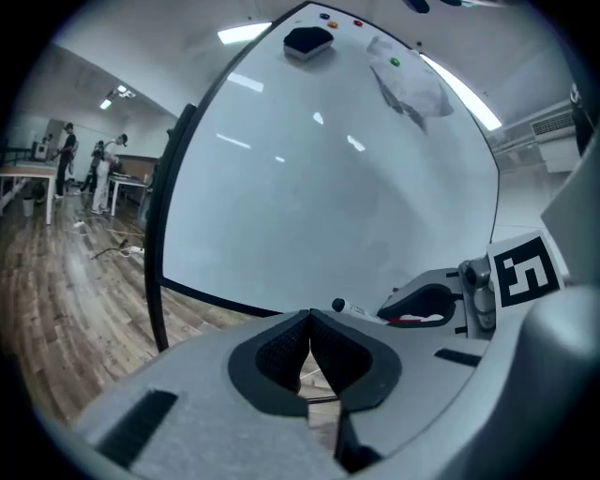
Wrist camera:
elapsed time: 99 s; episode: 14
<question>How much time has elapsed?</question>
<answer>The elapsed time is 99 seconds.</answer>
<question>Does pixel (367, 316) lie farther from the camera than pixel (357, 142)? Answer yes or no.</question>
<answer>no</answer>
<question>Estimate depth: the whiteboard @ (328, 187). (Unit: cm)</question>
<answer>19.7</answer>
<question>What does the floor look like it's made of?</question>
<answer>Wood or wood-look planks</answer>
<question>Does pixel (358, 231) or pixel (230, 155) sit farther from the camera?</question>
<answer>pixel (358, 231)</answer>
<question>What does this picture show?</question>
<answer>It is a wide-angle view past a gripper toward a framed whiteboard in a large room with people in the background.</answer>
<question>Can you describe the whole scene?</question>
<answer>A gripper with dark fingertips is in the foreground, facing a large whiteboard that has an eraser, small colored magnets and a crumpled white cloth or sheet on it. To the left, a few people stand near tables in a room with a brown floor. Bright ceiling lights shine overhead and reflect off the board.</answer>
